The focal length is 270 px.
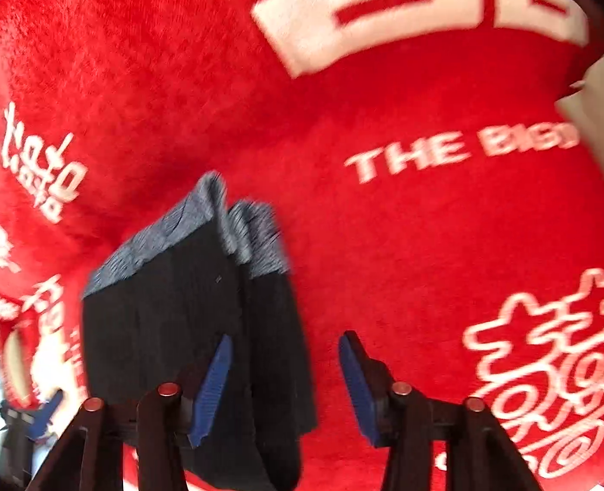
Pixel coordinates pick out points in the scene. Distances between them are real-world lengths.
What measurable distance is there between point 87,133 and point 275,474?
26.0 cm

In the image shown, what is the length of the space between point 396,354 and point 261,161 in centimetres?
18.0

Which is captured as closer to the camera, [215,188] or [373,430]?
[373,430]

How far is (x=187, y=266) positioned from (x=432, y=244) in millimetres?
161

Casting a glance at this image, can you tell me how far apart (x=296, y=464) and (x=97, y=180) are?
10.57 inches

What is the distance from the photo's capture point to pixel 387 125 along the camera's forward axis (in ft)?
0.59

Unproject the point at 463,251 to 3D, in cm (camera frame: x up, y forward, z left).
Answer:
(-0.1, 14.9, -10.4)

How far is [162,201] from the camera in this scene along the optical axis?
24.4 cm

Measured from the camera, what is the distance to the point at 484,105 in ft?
0.49

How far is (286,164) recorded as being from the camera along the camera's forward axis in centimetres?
21.0

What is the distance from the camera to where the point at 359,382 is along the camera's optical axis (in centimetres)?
8.3

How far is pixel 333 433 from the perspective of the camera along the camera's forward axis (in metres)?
0.15

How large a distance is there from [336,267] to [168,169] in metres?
0.16

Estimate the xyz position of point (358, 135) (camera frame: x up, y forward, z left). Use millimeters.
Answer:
(84, 188, -44)

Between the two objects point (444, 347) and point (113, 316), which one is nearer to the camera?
point (444, 347)

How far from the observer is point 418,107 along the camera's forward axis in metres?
0.17

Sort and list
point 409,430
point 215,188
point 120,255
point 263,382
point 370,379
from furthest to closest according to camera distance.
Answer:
1. point 120,255
2. point 215,188
3. point 263,382
4. point 370,379
5. point 409,430

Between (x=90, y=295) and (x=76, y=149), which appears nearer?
(x=76, y=149)

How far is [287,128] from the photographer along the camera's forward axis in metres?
0.19

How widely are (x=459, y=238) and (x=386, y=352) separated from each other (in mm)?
88

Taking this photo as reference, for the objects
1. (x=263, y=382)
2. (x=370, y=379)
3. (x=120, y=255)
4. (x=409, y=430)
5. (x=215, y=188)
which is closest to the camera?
(x=409, y=430)

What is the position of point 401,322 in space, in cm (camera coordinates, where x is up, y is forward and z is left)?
(-4.8, 15.6, -6.4)

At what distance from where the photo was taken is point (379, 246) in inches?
6.74
